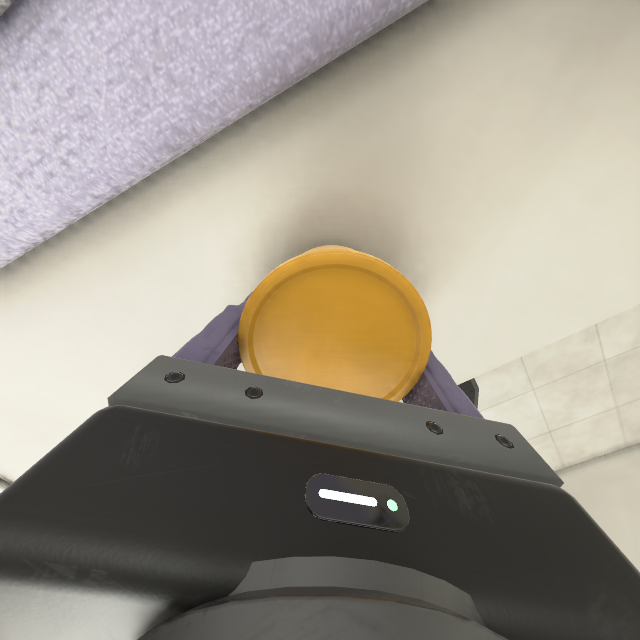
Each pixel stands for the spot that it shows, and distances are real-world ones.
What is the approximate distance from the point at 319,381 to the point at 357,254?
0.212ft

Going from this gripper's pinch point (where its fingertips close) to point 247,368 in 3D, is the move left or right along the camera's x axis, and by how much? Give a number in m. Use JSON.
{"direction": "left", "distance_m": 0.040}

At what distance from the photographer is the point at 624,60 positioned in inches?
5.49

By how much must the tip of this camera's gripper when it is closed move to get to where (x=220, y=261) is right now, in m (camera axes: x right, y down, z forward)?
(-0.079, -0.044, 0.002)

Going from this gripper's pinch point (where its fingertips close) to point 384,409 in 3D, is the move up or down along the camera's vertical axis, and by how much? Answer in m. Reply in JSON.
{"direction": "down", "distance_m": 0.025}

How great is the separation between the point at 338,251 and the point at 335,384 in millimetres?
65

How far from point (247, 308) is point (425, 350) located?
8.3cm

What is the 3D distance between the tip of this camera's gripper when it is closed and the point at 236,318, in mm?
75

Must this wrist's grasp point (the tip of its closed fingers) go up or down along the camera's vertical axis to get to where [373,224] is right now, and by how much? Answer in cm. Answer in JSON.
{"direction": "up", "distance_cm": 6.7}

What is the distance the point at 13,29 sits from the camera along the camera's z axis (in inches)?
4.70

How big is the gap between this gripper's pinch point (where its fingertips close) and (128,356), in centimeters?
17.9

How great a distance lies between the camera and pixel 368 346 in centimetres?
11.9

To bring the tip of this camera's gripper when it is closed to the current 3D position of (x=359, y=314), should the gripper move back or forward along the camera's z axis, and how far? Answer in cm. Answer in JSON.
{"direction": "back", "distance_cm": 7.3}

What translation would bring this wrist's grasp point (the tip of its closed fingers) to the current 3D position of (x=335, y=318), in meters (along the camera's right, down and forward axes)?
(0.002, -0.001, -0.072)

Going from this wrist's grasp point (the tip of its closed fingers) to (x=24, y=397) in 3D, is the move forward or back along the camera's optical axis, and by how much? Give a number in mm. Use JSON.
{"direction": "forward", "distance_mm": 56}

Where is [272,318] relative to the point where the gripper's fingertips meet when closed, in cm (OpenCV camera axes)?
(-2.6, -0.1, -7.2)

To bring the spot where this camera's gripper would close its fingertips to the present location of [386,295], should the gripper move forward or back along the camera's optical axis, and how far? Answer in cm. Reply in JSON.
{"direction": "back", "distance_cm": 7.7}

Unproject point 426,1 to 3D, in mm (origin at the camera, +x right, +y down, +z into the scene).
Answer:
(54, -161, 127)

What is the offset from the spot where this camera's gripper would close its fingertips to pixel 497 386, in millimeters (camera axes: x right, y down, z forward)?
(808, 304, 971)

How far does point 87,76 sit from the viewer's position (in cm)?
12.6
